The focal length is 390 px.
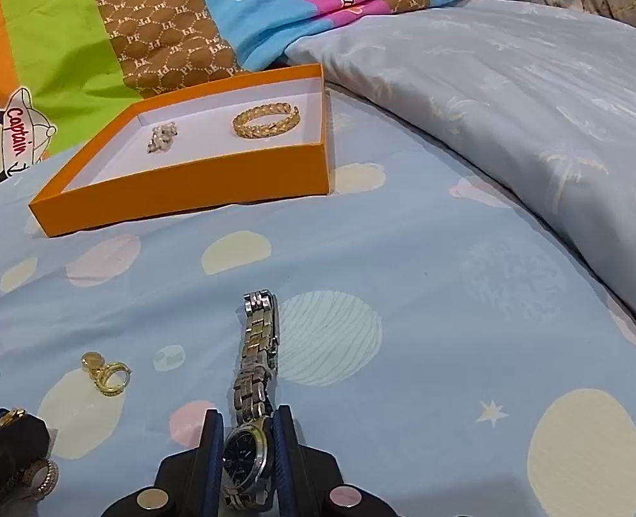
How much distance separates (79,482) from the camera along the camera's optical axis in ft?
0.357

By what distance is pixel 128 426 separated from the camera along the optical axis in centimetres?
12.7

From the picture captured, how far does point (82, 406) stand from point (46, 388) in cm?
2.8

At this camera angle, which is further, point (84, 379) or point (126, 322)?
point (126, 322)

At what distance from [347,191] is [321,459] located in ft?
0.535

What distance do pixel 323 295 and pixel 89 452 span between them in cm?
11.5

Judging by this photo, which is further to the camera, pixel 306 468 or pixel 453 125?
pixel 453 125

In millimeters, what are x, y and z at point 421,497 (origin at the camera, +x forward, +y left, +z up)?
(101, -34, -69)

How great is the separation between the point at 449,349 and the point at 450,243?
0.061 m

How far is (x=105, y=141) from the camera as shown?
330 millimetres

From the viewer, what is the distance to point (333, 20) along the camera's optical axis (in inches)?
18.90

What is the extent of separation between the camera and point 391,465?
0.110 m

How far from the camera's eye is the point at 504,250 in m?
0.177

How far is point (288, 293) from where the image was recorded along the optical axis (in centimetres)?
17.0

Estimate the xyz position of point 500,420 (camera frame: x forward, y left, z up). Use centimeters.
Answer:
(11.6, -6.4, -5.1)

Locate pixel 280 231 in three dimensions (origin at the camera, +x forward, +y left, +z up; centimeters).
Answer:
(20.5, 1.9, 1.4)

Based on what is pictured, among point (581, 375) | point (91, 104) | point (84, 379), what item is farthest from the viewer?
point (91, 104)

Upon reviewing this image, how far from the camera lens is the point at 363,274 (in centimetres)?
17.4

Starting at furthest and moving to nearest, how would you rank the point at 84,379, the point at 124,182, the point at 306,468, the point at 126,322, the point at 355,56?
the point at 355,56 → the point at 124,182 → the point at 126,322 → the point at 84,379 → the point at 306,468

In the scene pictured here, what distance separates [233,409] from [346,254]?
0.088 m

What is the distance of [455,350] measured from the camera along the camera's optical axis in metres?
0.140

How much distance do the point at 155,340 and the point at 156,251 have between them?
0.217 feet

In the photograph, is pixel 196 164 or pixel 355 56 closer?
pixel 196 164
